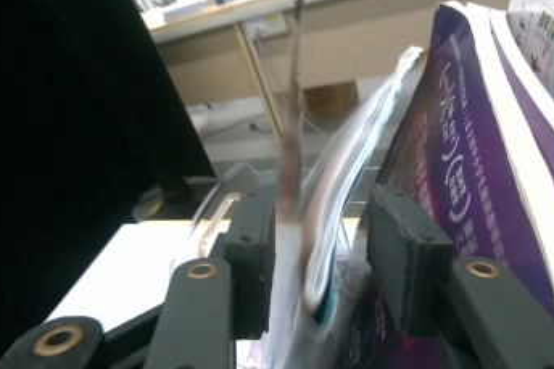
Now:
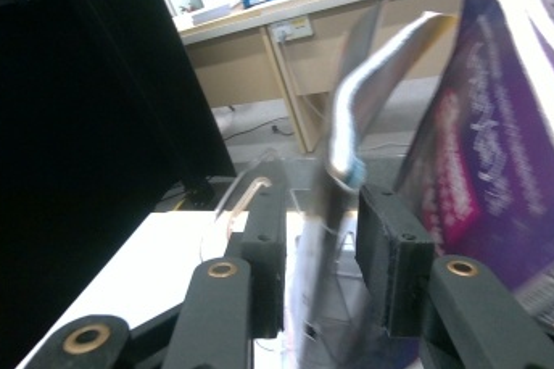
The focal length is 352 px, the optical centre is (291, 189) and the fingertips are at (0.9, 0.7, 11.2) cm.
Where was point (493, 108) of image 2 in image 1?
[458, 139]
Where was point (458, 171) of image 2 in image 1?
[426, 202]
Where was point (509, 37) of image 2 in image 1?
[477, 61]
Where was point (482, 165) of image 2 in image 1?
[449, 202]
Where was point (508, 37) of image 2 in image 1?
[475, 61]
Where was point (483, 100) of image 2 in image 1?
[450, 128]
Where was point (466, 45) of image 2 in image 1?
[437, 64]
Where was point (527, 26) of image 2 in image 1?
[494, 50]
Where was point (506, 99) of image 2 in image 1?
[471, 133]
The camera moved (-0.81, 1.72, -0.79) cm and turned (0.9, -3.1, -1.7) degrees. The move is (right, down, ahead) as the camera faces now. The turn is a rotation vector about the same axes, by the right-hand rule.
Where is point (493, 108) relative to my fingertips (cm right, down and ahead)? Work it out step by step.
In image 1: (458, 139)
Lens distortion: small
With the camera's turn undone = (458, 139) rotated by (-0.9, 3.1, 1.7) degrees = (483, 149)
Shift in y = 149 - 108 = 41 px
Pixels from centre = 149 - 189 = -40 px
Depth = (focal length * move down - pixels from centre * move ahead) / shift = (352 * 1.72 - (-40) * (-0.79)) / 41 = (605.44 - 31.6) / 41 = 573.84 / 41 = 14.0 cm
Right of the camera = (x - centre x) * depth / focal length = (493 - 291) * 14.0 / 352 = 8.0 cm
Down from the camera = (y - centre y) * depth / focal length = (108 - 189) * 14.0 / 352 = -3.2 cm
Offset = (right, down, depth) - fingertips = (8.0, -3.2, 14.0) - (0.9, 0.7, 11.2) = (7.1, -3.9, 2.8) cm
Between the fingers? no
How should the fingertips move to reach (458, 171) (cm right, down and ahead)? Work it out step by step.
In image 1: (426, 202)
Lens distortion: small
With the camera's turn undone = (426, 202) rotated by (-0.9, 3.1, 1.7) degrees = (448, 212)
Shift in y = 212 - 171 = 41 px
Pixels from centre = 212 - 189 = 23 px
Depth = (focal length * move down - pixels from centre * move ahead) / shift = (352 * 1.72 - 23 * (-0.79)) / 41 = (605.44 - (-18.17)) / 41 = 623.61 / 41 = 15.2 cm
Right of the camera = (x - centre x) * depth / focal length = (458 - 291) * 15.2 / 352 = 7.2 cm
Down from the camera = (y - centre y) * depth / focal length = (171 - 189) * 15.2 / 352 = -0.8 cm
Offset = (right, down, depth) - fingertips = (7.2, -0.8, 15.2) - (0.9, 0.7, 11.2) = (6.3, -1.5, 4.0) cm
Between the fingers? no
